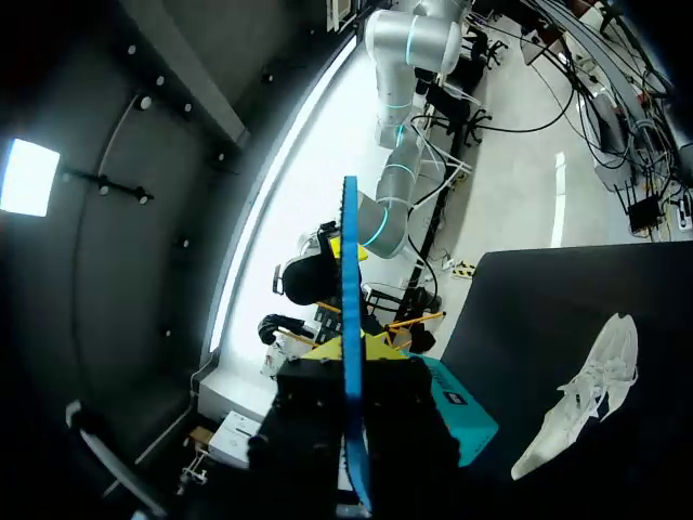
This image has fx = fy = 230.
the point at (291, 347) camera depth (feet): 9.7
the point at (436, 325) camera depth (feet): 7.3
the point at (484, 161) camera depth (feet): 7.6
the point at (260, 152) camera depth (feet): 9.5
the point at (492, 81) camera depth (feet): 7.8
the point at (187, 213) camera depth (feet): 8.1
the point at (511, 169) distance from the point at (260, 152) (feet): 10.4
